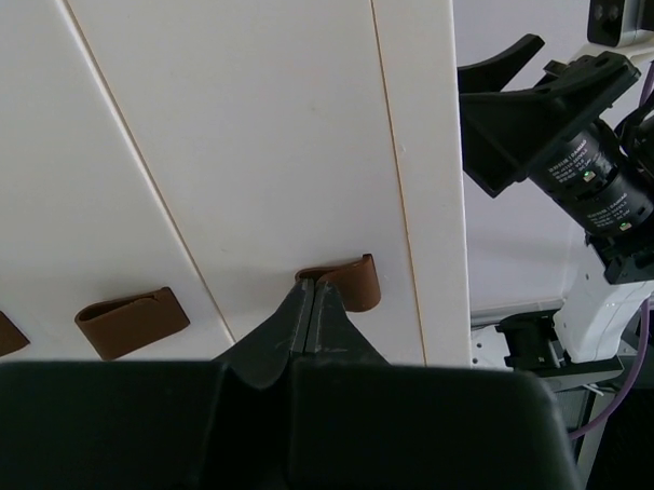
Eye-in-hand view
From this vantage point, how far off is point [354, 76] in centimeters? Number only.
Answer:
11.5
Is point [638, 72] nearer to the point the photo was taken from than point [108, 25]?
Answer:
No
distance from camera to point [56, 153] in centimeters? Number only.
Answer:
13.0
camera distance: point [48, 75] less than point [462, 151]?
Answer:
Yes
